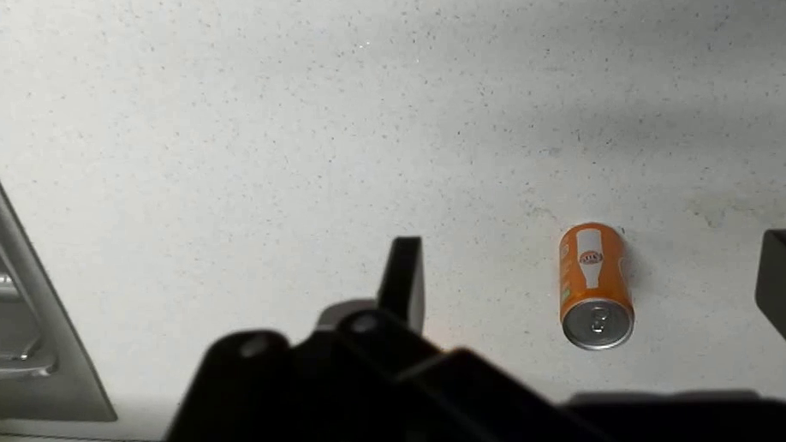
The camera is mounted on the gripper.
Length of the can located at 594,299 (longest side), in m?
~0.105 m
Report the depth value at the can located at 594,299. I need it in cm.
~46.0 cm
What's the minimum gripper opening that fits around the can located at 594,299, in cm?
~4.9 cm
